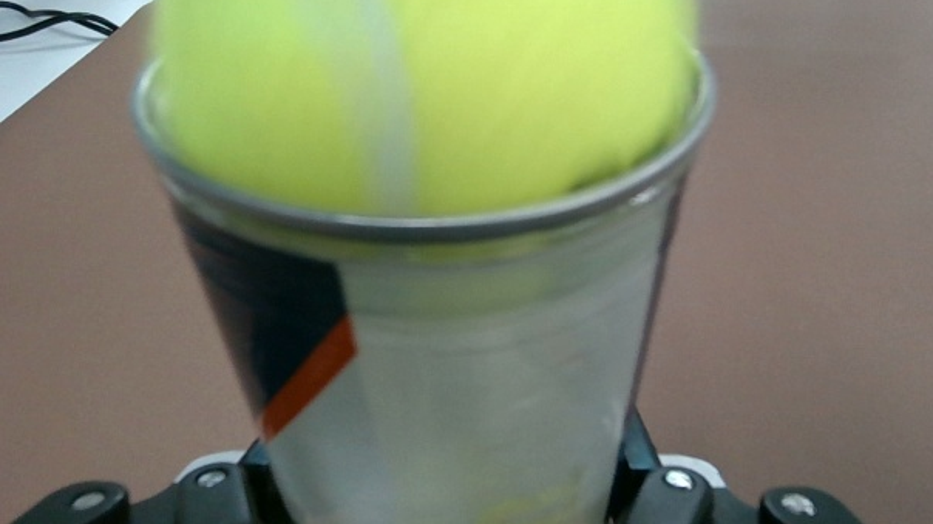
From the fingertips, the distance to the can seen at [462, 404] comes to 8.4 centimetres.
